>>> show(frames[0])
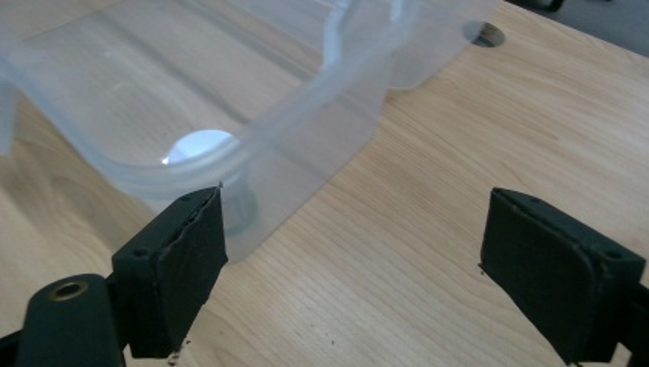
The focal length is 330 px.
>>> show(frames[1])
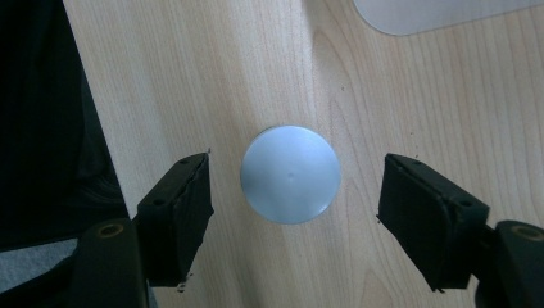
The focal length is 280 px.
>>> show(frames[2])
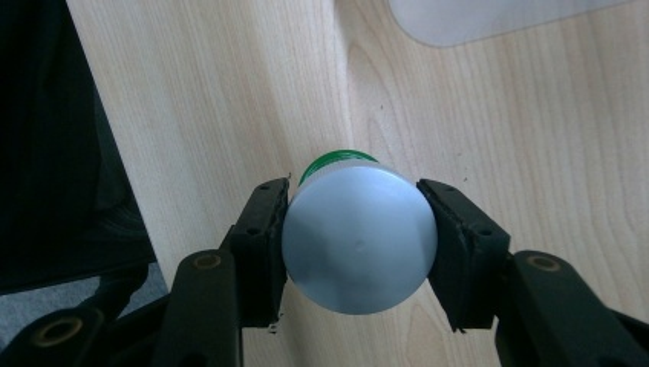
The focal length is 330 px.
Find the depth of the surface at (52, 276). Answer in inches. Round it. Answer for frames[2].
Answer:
13 inches
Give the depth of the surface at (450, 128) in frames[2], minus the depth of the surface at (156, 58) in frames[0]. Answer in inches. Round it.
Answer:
-5 inches
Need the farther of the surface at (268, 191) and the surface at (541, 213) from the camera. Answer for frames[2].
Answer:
The surface at (541, 213)
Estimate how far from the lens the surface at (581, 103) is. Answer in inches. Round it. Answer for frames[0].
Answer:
12 inches
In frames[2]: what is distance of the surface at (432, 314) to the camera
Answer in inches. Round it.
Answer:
8 inches
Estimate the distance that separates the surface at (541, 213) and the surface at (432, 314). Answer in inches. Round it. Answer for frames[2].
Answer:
3 inches
